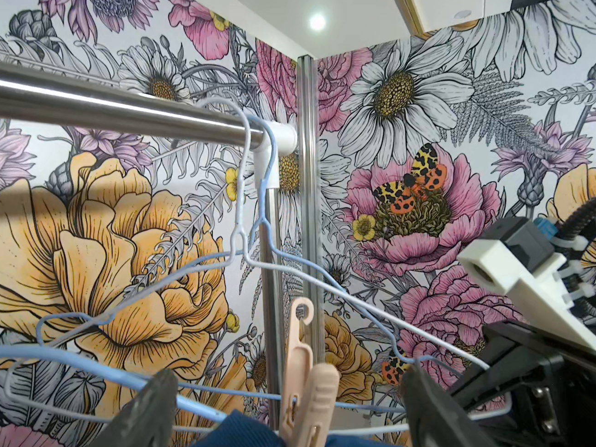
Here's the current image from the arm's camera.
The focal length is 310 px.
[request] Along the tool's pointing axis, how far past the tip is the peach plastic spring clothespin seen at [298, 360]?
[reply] ~4.0 cm
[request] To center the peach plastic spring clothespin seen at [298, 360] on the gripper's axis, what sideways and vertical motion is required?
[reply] 0.2 cm right; 3.8 cm down
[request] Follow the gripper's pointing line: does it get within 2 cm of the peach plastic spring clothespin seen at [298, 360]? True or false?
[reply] false
